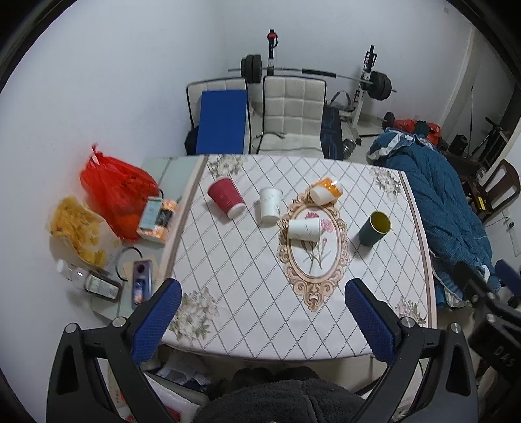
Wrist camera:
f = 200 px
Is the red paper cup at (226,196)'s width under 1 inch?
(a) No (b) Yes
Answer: a
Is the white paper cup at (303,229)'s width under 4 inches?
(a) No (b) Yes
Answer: b
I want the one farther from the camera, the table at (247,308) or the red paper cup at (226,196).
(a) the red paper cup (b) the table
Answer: a
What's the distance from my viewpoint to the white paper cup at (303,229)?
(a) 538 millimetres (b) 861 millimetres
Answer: a
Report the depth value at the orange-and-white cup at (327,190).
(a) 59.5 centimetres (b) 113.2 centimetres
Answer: a
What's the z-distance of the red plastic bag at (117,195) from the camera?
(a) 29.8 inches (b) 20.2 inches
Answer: b
